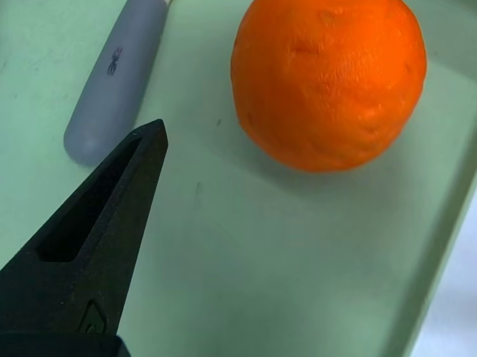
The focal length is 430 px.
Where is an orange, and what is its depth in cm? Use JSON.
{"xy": [329, 54], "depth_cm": 13.1}
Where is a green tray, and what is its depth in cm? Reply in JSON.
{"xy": [291, 260], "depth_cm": 18.4}
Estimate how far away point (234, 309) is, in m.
0.178
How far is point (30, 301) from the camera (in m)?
0.065
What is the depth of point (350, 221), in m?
0.190
